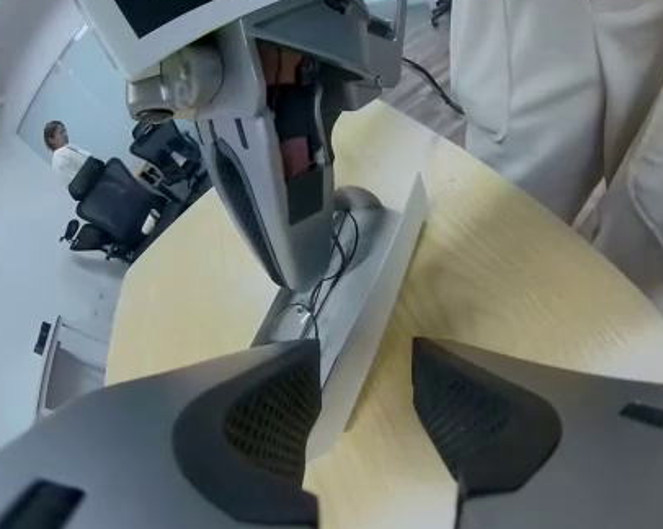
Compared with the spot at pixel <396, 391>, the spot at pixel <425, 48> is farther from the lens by 1.575 m.
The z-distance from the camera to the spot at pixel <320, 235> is 0.133 m.
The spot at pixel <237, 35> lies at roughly 0.066 m from the camera.
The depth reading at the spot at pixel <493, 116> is 0.184 m.
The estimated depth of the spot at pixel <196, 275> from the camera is 0.311 m.
